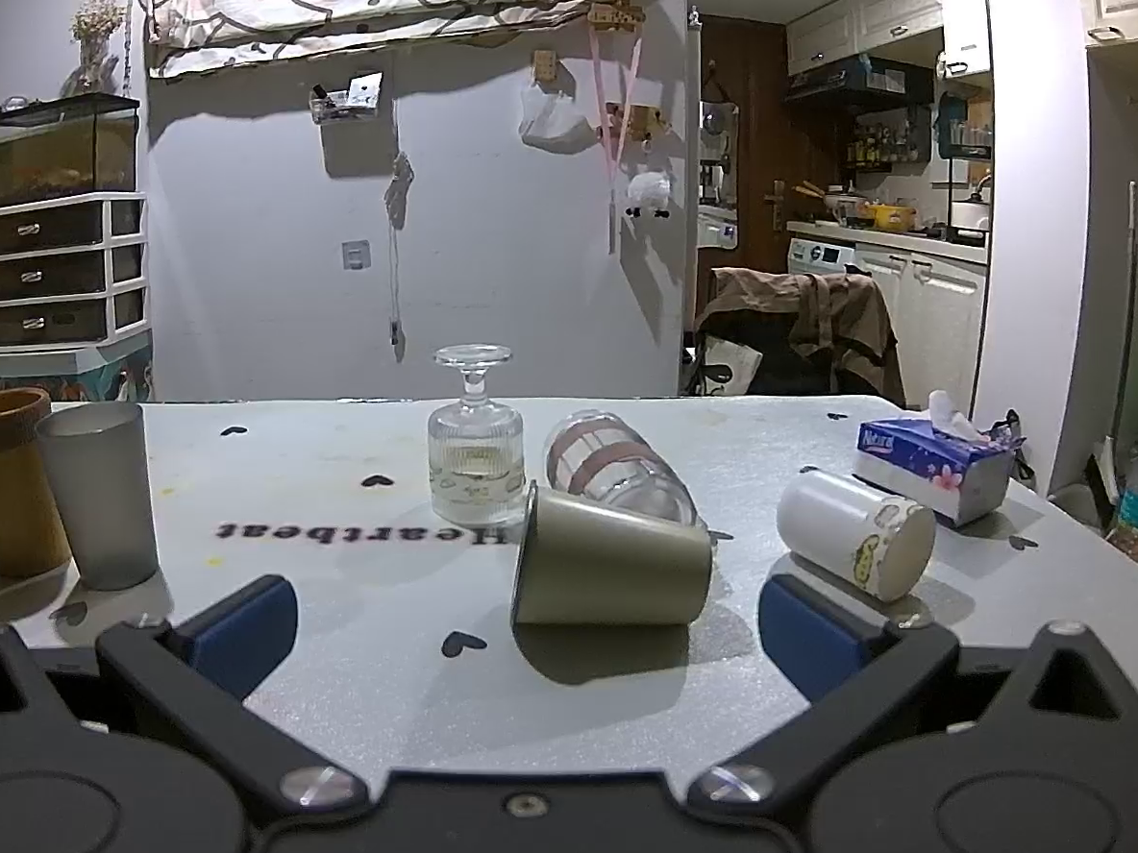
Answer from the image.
If the frosted grey tumbler and the white cup at <867, 536> traded places, would the frosted grey tumbler end up to the right or left of the white cup at <867, 536>?
Options: right | left
right

In the camera image, which way should you not move to go from the white cup at <867, 536> toward the frosted grey tumbler, right or left?
Options: left | right
right

If one person said the brown-sleeved cup at <18, 510> is left of the metal cup at <590, 562> and another said the metal cup at <590, 562> is left of the brown-sleeved cup at <18, 510>, which claim would be wrong, the first claim or the second claim?
Options: the first claim | the second claim
the second claim

Suppose a calibration error shifted a marker from the metal cup at <590, 562> to the brown-sleeved cup at <18, 510>. In which direction is the shift, right or left?
Options: right | left
left

